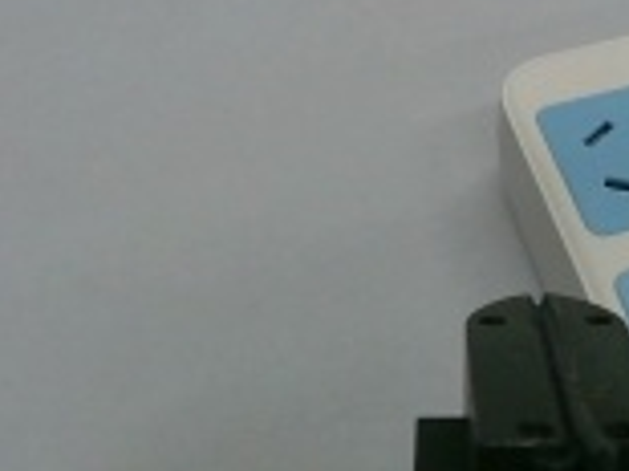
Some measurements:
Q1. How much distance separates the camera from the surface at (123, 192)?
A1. 21.8 cm or so.

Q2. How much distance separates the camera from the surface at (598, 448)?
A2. 7.5 cm or so.

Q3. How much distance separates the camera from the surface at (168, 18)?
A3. 25.2 cm or so.

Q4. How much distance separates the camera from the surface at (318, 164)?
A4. 21.4 cm or so.

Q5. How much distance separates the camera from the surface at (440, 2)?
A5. 24.1 cm or so.

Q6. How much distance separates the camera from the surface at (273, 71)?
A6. 23.5 cm or so.

